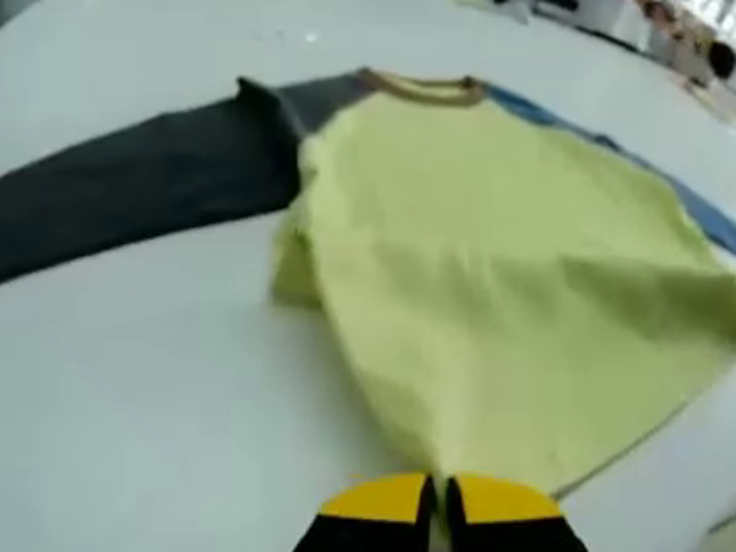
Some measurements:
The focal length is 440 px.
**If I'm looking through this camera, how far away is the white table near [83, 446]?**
13.4 centimeters.

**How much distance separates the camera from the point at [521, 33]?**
81.3 centimeters.

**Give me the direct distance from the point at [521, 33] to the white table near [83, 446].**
100.6 centimeters.

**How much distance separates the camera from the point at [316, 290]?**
20.0 centimeters.

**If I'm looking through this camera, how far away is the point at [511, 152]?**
34.4 centimeters.

